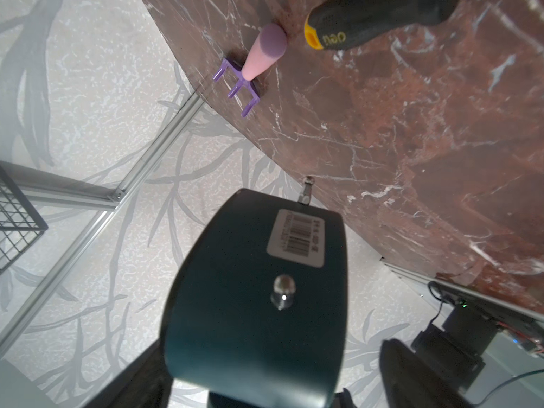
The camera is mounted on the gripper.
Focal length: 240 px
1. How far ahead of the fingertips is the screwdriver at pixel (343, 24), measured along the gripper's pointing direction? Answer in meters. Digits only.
0.100
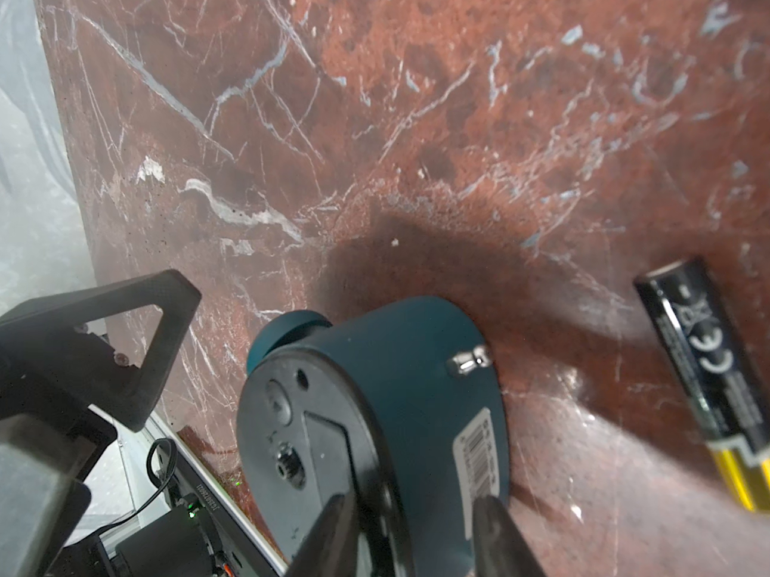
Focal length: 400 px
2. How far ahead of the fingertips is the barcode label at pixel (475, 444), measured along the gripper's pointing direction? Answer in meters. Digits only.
0.018
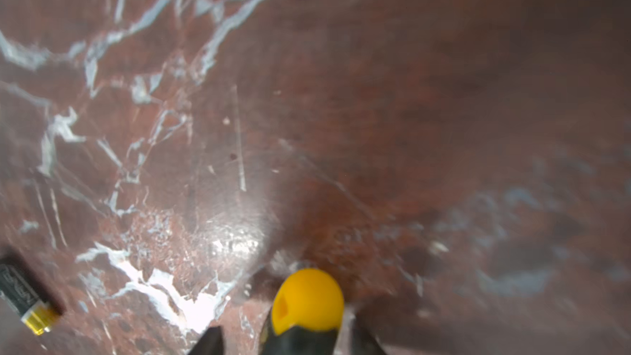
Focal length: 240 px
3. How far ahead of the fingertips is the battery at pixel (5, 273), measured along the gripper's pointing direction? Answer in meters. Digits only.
0.046
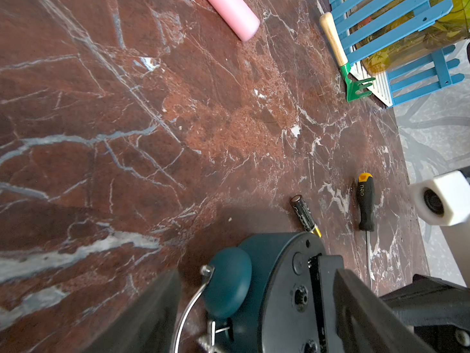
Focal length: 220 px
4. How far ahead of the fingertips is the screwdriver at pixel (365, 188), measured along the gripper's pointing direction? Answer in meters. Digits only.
0.224
